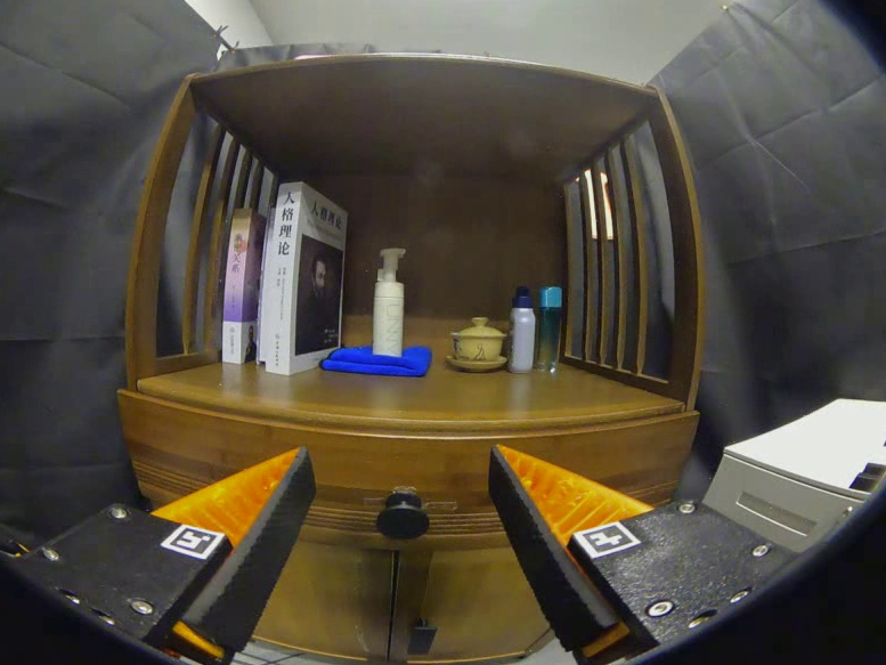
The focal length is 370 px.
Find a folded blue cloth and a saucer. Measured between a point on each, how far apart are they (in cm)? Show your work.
Folded blue cloth: pixel (375, 361), depth ≈ 47.5 cm
Saucer: pixel (477, 364), depth ≈ 49.0 cm
Gap in the image plane ≈ 13.6 cm
Depth gap = 49.0 − 47.5 = 1.5 cm
Distance = √(gap in the image plane² + depth gap²) = √(13.6² + 1.5²) = 13.7 cm
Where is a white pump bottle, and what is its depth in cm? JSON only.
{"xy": [390, 305], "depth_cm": 52.8}
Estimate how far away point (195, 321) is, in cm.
40.3
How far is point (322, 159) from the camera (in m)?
0.575
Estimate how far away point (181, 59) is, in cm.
93.5
